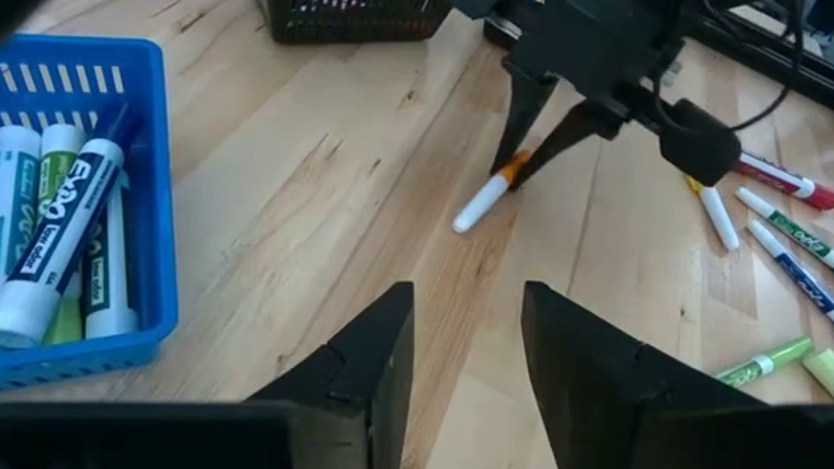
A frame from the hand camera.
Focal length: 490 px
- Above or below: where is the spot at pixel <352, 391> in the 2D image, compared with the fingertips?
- In the 2D image, the spot at pixel <352, 391> is below the fingertips.
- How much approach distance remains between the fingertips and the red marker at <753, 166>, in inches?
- Approximately 12.0 in.
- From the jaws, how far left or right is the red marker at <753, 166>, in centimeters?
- For the red marker at <753, 166>: 26.4 cm to the right.
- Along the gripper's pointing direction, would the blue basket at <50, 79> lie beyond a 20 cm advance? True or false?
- False
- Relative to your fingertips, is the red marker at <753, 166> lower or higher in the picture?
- The red marker at <753, 166> is higher in the picture.
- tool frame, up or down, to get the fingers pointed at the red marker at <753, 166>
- In the gripper's own frame, pointing straight at the red marker at <753, 166> requires the gripper to move down.
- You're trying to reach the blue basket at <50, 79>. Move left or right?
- Left for the blue basket at <50, 79>.
